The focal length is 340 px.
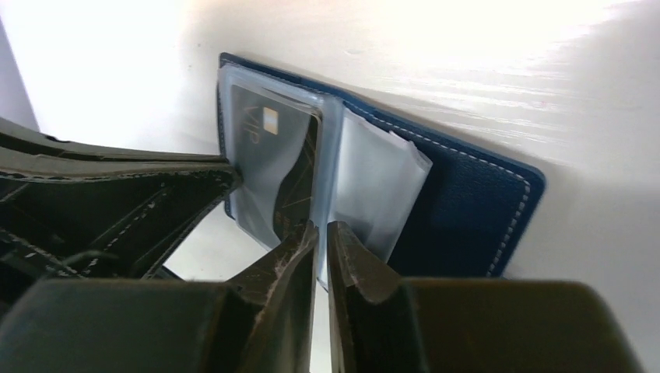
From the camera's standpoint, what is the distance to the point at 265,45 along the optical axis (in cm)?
16.1

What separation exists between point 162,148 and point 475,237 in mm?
241

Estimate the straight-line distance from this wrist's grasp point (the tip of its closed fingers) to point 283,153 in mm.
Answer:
39

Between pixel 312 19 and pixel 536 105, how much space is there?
0.092 metres

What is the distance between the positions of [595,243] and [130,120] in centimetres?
32.3

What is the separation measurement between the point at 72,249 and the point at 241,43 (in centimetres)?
12.2

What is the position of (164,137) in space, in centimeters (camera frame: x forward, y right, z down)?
(25.8, -12.6, -3.7)

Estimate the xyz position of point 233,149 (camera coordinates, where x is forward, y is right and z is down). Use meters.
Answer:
(0.184, -0.051, -0.020)

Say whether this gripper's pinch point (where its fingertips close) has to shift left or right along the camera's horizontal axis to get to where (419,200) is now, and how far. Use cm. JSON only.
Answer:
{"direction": "right", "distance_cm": 3.8}

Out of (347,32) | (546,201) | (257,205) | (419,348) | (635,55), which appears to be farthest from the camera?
(257,205)

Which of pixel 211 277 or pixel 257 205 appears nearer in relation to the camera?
pixel 257 205

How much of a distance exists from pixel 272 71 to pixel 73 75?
31.0 centimetres

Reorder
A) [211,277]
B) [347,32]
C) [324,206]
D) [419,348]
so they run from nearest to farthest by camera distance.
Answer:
[419,348] < [347,32] < [324,206] < [211,277]

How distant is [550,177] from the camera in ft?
0.335

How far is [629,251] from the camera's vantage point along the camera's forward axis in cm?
9.6

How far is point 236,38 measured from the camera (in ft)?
0.566

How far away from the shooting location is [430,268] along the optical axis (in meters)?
0.135

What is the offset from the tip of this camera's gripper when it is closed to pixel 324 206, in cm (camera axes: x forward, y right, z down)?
(0.5, 0.1, -0.8)

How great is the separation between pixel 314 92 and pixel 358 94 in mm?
19

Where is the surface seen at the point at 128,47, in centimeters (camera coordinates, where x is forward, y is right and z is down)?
(25.0, -14.9, -10.4)

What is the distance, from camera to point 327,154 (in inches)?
5.71

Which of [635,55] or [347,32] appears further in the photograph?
[347,32]

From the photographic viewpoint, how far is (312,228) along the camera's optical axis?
0.128 meters

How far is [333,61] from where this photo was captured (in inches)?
5.48

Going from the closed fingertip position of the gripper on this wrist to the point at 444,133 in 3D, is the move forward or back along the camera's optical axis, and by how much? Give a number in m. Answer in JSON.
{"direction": "back", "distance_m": 0.030}

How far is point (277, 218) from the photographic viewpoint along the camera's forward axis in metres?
0.178

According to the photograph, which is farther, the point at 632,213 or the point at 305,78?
the point at 305,78
